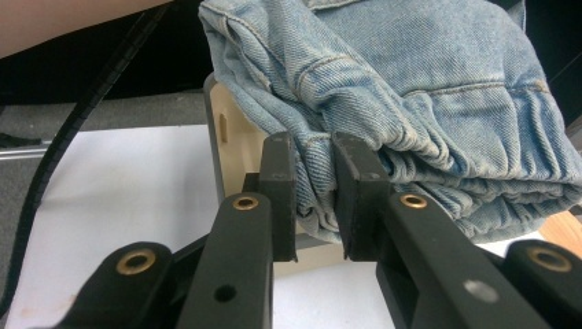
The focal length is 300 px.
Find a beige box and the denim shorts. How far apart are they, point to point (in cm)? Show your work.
Beige box: at (236, 147), depth ≈ 32.6 cm
Denim shorts: at (424, 88), depth ≈ 13.2 cm
Difference in the image plane ≈ 11.9 cm
Depth difference = 32.6 − 13.2 = 19.4 cm
Straight-line distance = √(difference in the image plane² + depth difference²) = √(11.9² + 19.4²) = 22.8 cm
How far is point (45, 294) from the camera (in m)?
0.224
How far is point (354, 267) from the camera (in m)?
0.274
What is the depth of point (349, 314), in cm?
24.7
